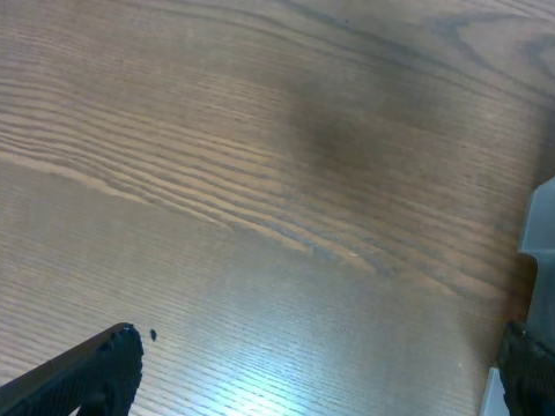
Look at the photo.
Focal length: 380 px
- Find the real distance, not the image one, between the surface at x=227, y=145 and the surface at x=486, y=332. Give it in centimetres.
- 29.2 centimetres
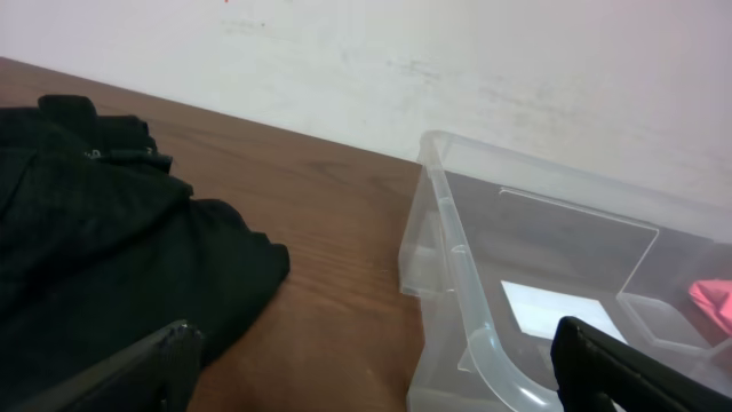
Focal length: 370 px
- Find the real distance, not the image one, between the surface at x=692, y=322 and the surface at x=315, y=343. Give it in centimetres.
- 44.4 centimetres
